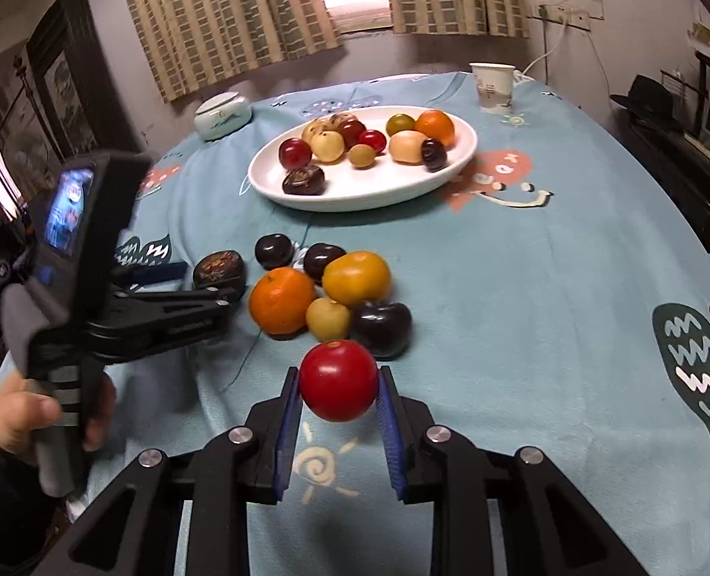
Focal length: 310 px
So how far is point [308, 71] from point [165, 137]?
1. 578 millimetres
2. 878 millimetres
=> 2
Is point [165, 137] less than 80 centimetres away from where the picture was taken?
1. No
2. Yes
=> 1
